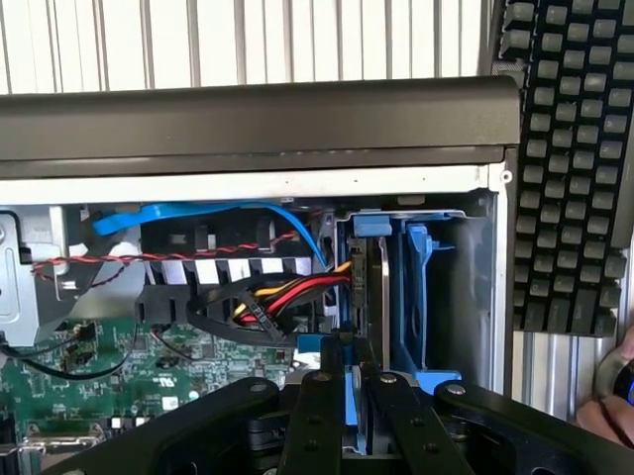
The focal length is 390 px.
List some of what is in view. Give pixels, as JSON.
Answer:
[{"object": "disk", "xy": [357, 406]}]

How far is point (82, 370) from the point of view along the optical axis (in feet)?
1.10

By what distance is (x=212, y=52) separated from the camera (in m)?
0.33

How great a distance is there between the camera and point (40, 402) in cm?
34.0

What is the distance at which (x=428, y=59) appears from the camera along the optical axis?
0.33m

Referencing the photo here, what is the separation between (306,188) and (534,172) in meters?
0.21

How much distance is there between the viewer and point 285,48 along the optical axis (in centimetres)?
32.9

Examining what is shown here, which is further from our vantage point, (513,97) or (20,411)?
(20,411)

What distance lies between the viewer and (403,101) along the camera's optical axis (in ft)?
0.51

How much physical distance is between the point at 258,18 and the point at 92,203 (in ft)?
0.78

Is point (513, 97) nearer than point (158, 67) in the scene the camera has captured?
Yes

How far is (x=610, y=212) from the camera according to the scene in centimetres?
29.7

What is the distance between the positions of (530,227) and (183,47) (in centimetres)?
31.9

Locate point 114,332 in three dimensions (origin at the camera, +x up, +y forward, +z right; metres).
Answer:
(-0.078, 0.332, -0.174)

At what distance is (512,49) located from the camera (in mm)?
286

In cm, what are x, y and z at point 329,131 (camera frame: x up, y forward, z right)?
(4.5, 15.8, 0.5)

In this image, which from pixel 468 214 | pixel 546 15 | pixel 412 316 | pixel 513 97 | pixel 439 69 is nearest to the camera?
pixel 513 97

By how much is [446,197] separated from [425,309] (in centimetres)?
6.3
